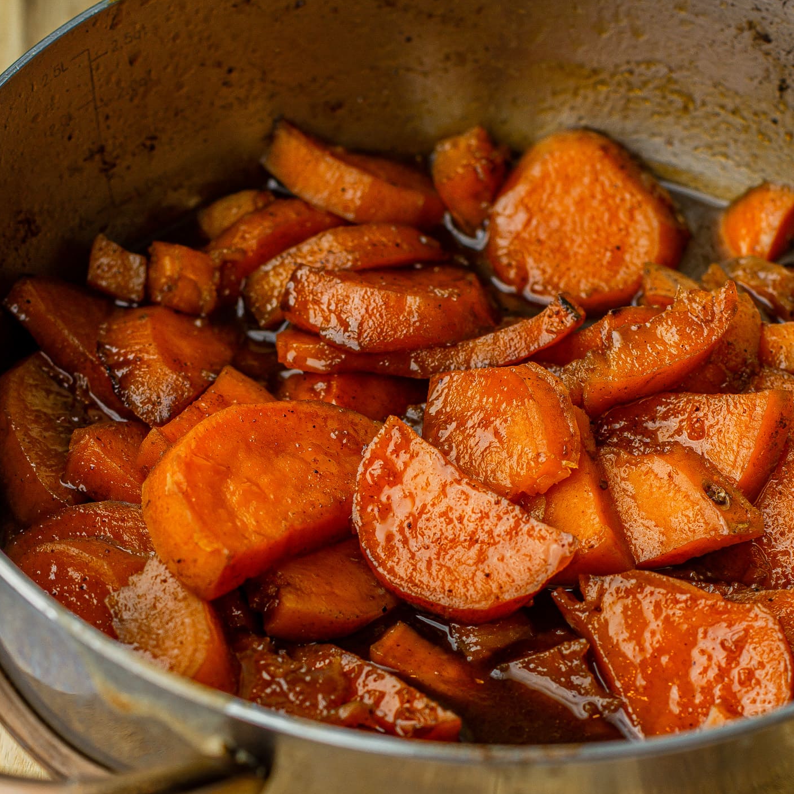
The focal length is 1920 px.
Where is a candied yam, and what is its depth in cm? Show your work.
Pixel: (252, 491)
Edges: (157, 549), (371, 420)
Size in pixels = sqrt((371 - 157)^2 + (549 - 420)^2) = 250 px
Actual size: about 5.3 cm
Distance from the camera = focal length * actual size / size in pixels = 1920 * 5.3 / 250 = 40.7 cm
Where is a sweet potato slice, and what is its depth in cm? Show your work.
Pixel: (434, 355)
Edges: (284, 363), (582, 321)
Size in pixels = sqrt((582 - 284)^2 + (363 - 321)^2) = 301 px
Actual size: about 7.1 cm
Distance from the camera = focal length * actual size / size in pixels = 1920 * 7.1 / 301 = 45.3 cm
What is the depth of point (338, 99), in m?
0.517
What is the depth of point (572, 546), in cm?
39.7
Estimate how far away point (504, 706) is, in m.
0.406
